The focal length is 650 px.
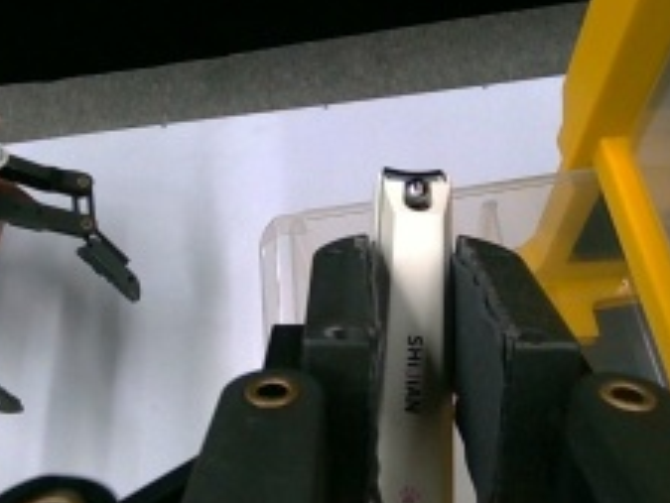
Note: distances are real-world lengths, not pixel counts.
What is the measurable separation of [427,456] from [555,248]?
187 mm

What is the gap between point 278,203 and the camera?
46.4 centimetres

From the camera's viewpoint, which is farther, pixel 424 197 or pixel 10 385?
pixel 10 385

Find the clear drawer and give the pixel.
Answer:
(299, 242)

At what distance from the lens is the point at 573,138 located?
0.691 ft

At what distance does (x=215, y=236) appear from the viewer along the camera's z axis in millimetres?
452

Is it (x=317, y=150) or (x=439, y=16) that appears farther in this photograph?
(x=439, y=16)

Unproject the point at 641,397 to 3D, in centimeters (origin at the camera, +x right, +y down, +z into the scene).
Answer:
(3.3, 1.5, 6.8)

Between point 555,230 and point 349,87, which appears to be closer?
point 555,230

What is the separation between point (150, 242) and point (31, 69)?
931mm

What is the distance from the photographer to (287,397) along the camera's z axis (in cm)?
6.9

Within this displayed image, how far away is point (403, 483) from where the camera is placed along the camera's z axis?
89mm

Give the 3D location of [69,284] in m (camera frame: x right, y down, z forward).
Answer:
(-0.179, 0.022, 0.440)

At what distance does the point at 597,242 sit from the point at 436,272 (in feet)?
0.612

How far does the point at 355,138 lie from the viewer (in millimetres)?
488

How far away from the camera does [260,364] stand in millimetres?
405

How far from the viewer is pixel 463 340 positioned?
9.0 cm

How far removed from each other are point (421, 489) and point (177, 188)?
41.1cm

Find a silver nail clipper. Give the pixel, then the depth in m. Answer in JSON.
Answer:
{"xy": [412, 316], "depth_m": 0.093}
